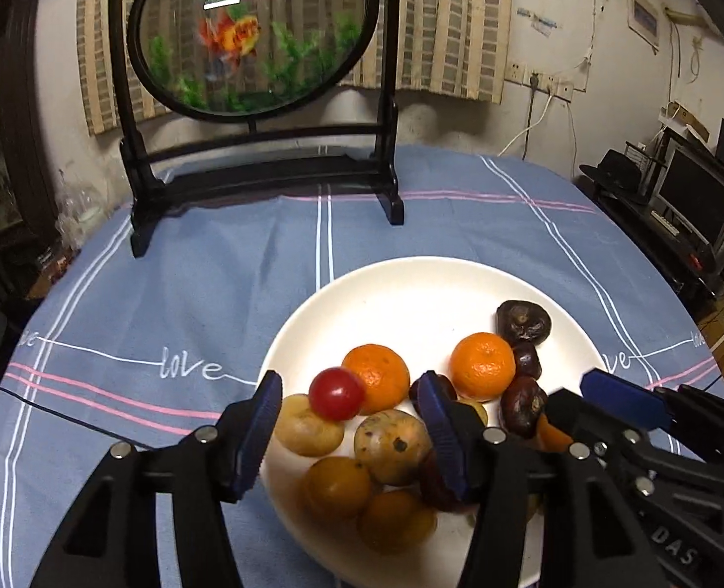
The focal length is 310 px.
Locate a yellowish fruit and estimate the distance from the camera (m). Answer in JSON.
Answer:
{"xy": [307, 426], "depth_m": 0.149}

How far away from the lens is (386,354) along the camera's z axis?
185mm

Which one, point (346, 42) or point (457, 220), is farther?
point (457, 220)

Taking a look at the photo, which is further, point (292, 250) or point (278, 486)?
point (292, 250)

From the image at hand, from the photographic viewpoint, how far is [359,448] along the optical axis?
14.6 cm

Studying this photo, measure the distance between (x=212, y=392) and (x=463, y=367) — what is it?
0.168 m

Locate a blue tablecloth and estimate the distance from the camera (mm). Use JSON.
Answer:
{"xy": [200, 291], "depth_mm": 262}

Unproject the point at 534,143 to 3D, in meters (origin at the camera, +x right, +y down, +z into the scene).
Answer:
(0.691, -0.594, 0.963)

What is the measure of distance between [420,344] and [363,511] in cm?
13.5

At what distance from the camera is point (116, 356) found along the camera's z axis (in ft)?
0.666

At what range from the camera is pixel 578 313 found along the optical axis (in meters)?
0.259

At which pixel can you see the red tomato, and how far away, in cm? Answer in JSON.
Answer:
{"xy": [337, 394], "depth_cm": 14.7}

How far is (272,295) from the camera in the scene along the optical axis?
26.6 cm

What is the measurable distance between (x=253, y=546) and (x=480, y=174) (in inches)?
21.97

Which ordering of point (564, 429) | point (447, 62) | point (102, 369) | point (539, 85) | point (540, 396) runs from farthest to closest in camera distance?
point (539, 85) > point (447, 62) > point (102, 369) > point (540, 396) > point (564, 429)

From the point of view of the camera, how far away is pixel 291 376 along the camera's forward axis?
0.625 ft

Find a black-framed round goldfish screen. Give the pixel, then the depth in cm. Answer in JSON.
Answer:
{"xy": [250, 47], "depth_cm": 25.0}

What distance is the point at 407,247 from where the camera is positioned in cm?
34.0

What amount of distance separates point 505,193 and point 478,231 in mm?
134

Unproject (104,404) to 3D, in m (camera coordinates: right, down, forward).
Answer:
(-0.206, 0.089, 0.167)

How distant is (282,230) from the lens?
0.345 m

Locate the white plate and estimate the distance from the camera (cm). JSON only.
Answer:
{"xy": [399, 301], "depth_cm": 25.0}
